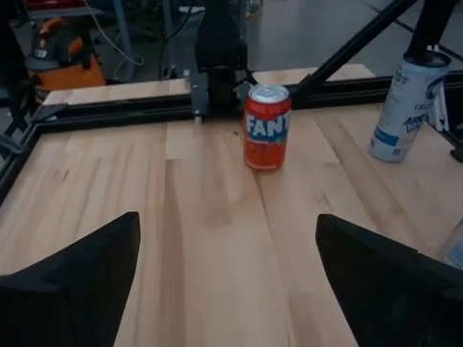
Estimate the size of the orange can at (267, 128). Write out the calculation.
Actual span ≈ 12.2 cm
Endpoints: (267, 86), (267, 170)
Span in the image = 170 - 86 = 84 px
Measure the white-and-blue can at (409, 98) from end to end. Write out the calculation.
Actual span ≈ 15.9 cm
Endpoints: (384, 160), (429, 51)
Span in the image = √((429 - 384)² + (160 - 51)²) = 118 px
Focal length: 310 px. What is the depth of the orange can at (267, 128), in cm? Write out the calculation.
Depth = focal length · actual span / span in the image = 310 · 12.2 / 84 = 45.0 cm
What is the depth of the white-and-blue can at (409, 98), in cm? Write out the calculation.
Depth = focal length · actual span / span in the image = 310 · 15.9 / 118 = 41.8 cm
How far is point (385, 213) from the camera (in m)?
0.413
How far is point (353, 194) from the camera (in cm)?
44.4
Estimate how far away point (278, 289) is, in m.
0.344
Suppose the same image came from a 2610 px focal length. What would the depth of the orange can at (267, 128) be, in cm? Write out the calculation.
Depth = focal length · actual span / span in the image = 2610 · 12.2 / 84 = 379.1 cm
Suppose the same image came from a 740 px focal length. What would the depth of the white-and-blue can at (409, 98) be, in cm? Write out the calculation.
Depth = focal length · actual span / span in the image = 740 · 15.9 / 118 = 99.7 cm
